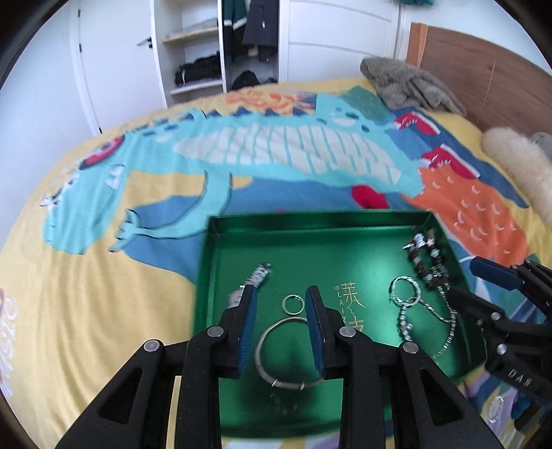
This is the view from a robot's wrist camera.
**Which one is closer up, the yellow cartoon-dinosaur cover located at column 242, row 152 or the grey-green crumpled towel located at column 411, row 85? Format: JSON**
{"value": "yellow cartoon-dinosaur cover"}

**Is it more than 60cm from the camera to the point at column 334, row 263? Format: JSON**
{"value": false}

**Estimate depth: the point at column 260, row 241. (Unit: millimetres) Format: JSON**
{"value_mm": 244}

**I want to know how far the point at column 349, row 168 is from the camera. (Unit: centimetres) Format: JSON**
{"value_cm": 32.2}

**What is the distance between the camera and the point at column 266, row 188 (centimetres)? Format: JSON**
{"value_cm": 29.7}

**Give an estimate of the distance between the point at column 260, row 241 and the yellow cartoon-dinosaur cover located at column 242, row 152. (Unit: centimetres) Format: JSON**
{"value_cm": 19.8}

